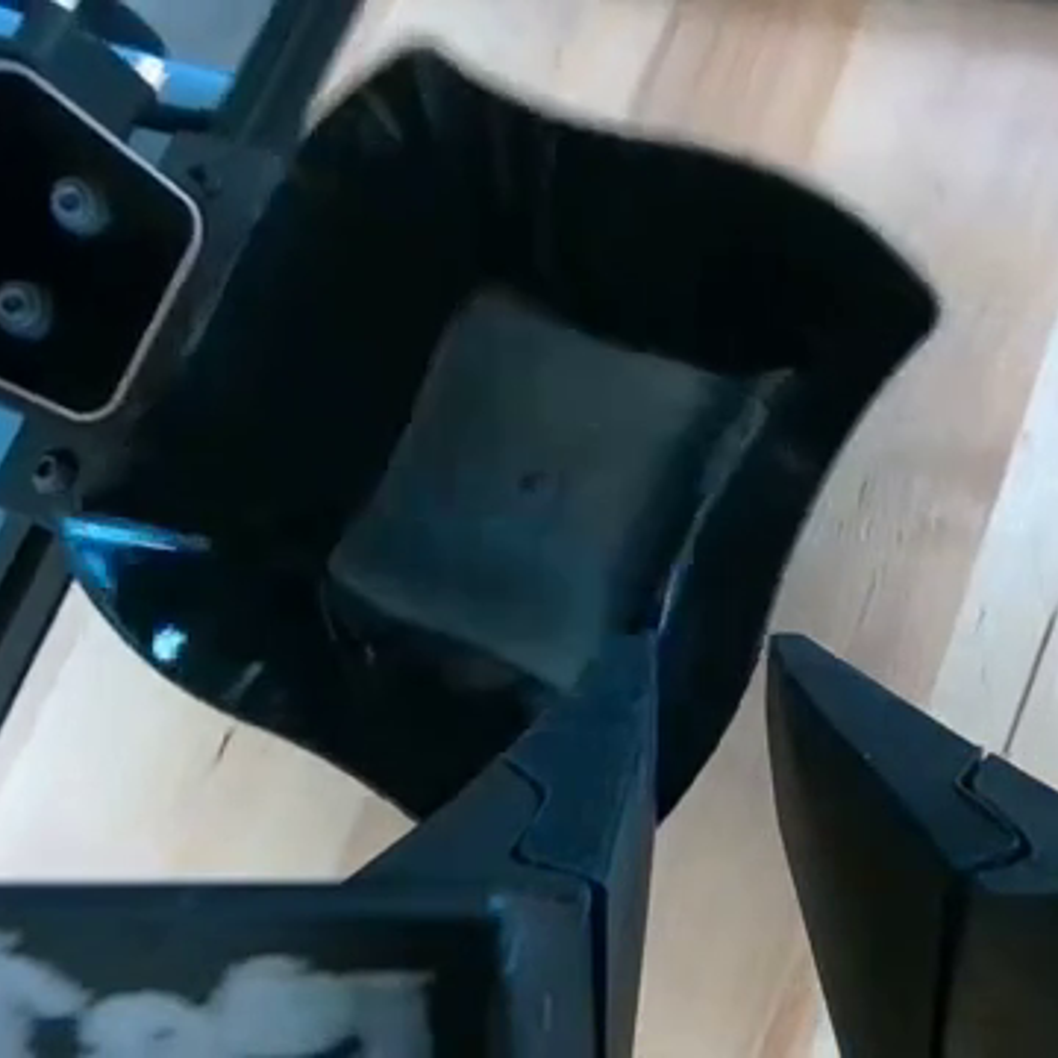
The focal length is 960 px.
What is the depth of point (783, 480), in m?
0.140
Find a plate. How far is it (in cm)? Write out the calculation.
Pixel: (501, 501)
Endpoints: (324, 753), (660, 146)
Apparent size = √((660 - 324)² + (753 - 146)²) = 694 px
Actual size ≈ 10.3 cm
Distance = focal length × actual size / apparent size = 960 × 10.3 / 694 = 14.2 cm
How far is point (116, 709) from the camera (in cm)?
15.6
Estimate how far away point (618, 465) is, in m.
0.147
